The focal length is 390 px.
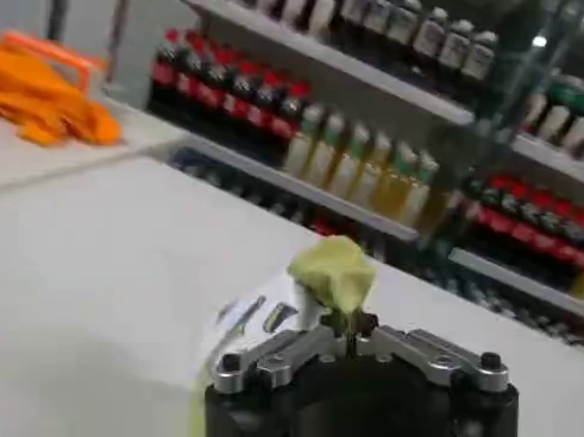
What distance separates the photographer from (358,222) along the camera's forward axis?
1.333 metres

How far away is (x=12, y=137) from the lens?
55.2cm

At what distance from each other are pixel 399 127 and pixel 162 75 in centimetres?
76.9

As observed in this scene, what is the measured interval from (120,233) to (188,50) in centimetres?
82.6

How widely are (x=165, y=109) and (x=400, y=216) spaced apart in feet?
2.426

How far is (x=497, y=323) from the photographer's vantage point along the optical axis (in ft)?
1.969

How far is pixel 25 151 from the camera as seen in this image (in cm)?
53.2

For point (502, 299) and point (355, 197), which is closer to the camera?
point (355, 197)

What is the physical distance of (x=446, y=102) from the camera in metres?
1.029

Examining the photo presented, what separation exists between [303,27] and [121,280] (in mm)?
925

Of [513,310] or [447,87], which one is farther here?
[513,310]

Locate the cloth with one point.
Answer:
[334, 273]

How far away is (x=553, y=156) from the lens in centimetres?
101.4

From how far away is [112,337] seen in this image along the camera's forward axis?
1.004ft

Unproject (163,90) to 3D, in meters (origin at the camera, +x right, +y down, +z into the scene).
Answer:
(-0.354, -0.356, 1.128)

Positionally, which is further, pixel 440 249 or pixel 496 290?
pixel 496 290

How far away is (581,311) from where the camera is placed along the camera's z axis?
1.113 m

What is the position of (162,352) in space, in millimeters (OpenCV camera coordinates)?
(-100, 104, 311)
